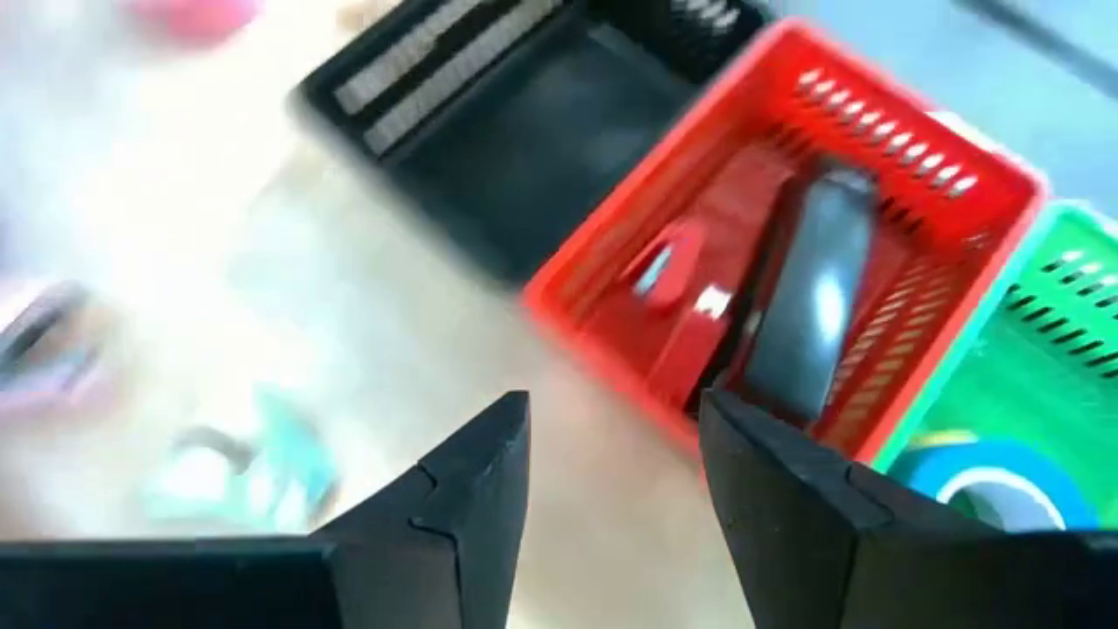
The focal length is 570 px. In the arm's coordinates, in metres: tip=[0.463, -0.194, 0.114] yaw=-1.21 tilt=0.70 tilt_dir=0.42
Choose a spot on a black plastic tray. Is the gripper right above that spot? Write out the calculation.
Black plastic tray: at (472, 105)
Spot straight below the gripper: (611, 462)
Error right in the picture ~ -0.061 m
Error up in the picture ~ 0.159 m
Picture right, in the arm's axes = (cos(yaw), sin(yaw)) = (cos(-1.21), sin(-1.21)) = (0.353, -0.936)
Picture up, in the arm's axes = (-sin(yaw), cos(yaw)) = (0.936, 0.353)
Move = error right * picture right + error up * picture up = -0.061 * (0.353, -0.936) + 0.159 * (0.936, 0.353) = (0.127, 0.113) m
Target = tip + move = (0.463, -0.194) + (0.127, 0.113) = (0.590, -0.081) m
Distance to move = sqrt(0.127**2 + 0.113**2) = 0.170 m
Lined up (within 0.02 m)? 0.170 >= 0.02, so no
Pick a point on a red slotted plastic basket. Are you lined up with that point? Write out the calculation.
Red slotted plastic basket: at (909, 149)
Spot straight below the gripper: (611, 462)
Error right in the picture ~ 0.113 m
Error up in the picture ~ 0.110 m
Picture right, in the arm's axes = (cos(yaw), sin(yaw)) = (cos(-1.21), sin(-1.21)) = (0.353, -0.936)
Picture up, in the arm's axes = (-sin(yaw), cos(yaw)) = (0.936, 0.353)
Move = error right * picture right + error up * picture up = 0.113 * (0.353, -0.936) + 0.110 * (0.936, 0.353) = (0.143, -0.067) m
Target = tip + move = (0.463, -0.194) + (0.143, -0.067) = (0.606, -0.261) m
Distance to move = sqrt(0.143**2 + (-0.067)**2) = 0.158 m
Lined up (within 0.02 m)? 0.158 >= 0.02, so no
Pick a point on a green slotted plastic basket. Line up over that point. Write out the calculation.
Green slotted plastic basket: at (1057, 332)
Spot straight below the gripper: (611, 462)
Error right in the picture ~ 0.179 m
Error up in the picture ~ 0.049 m
Picture right, in the arm's axes = (cos(yaw), sin(yaw)) = (cos(-1.21), sin(-1.21)) = (0.353, -0.936)
Picture up, in the arm's axes = (-sin(yaw), cos(yaw)) = (0.936, 0.353)
Move = error right * picture right + error up * picture up = 0.179 * (0.353, -0.936) + 0.049 * (0.936, 0.353) = (0.109, -0.150) m
Target = tip + move = (0.463, -0.194) + (0.109, -0.150) = (0.572, -0.344) m
Distance to move = sqrt(0.109**2 + (-0.150)**2) = 0.185 m
Already lined up (within 0.02 m)? 0.185 >= 0.02, so no
